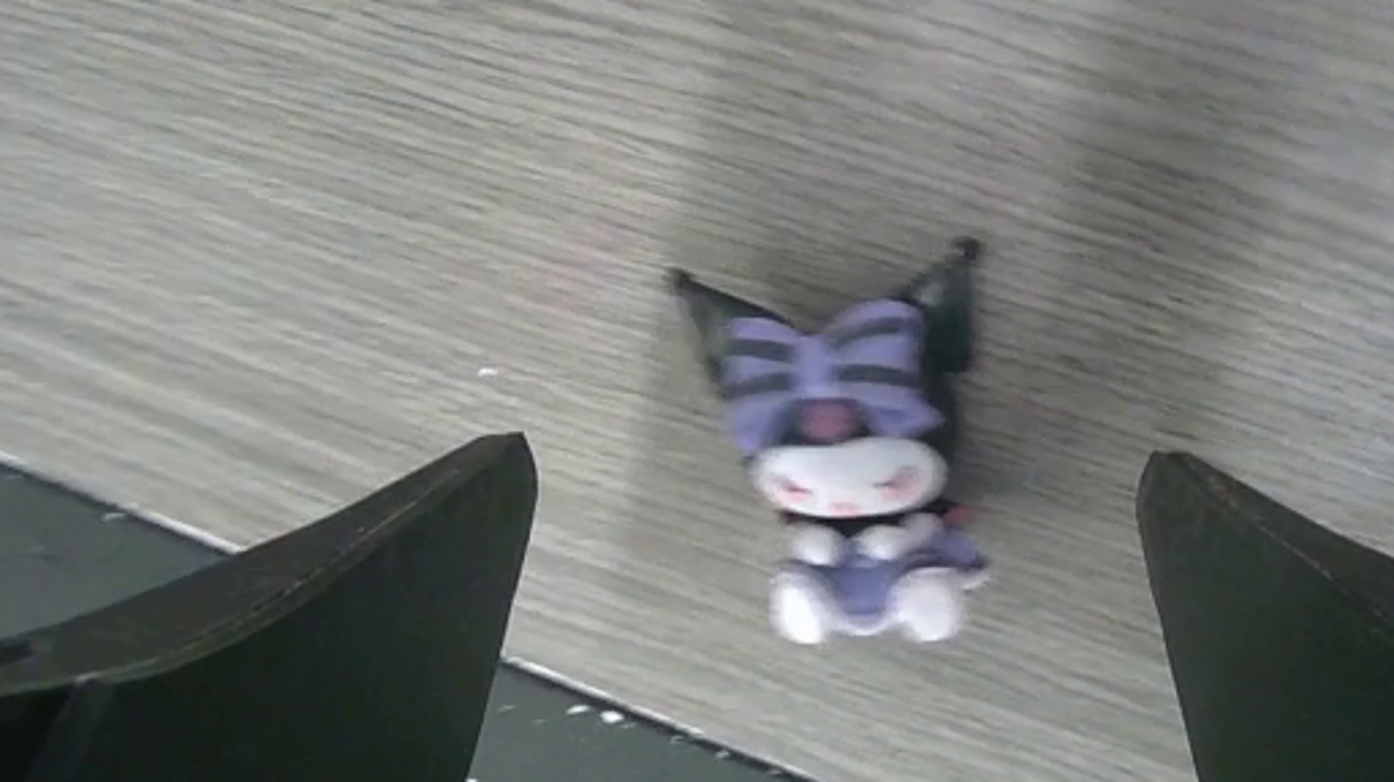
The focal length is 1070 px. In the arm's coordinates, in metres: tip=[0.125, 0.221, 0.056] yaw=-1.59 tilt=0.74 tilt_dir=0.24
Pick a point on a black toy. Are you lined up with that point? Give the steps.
Black toy: pixel (841, 411)
Spot straight below the gripper: (843, 462)
Gap right in the picture: about 0.000 m
Gap up in the picture: about 0.007 m
Picture right, in the arm's axes = (cos(yaw), sin(yaw)) = (cos(-1.59), sin(-1.59)) = (-0.019, -1.000)
Picture up, in the arm's axes = (-sin(yaw), cos(yaw)) = (1.000, -0.019)
Move = gap right * picture right + gap up * picture up = 0.000 * (-0.019, -1.000) + 0.007 * (1.000, -0.019) = (0.007, 0.000) m
Target = tip + move = (0.125, 0.221) + (0.007, 0.000) = (0.132, 0.221) m
Length of the move = sqrt(0.007^2 + 0.000^2) = 0.007 m
Lined up (within 0.02 m)? 0.007 < 0.02, so yes
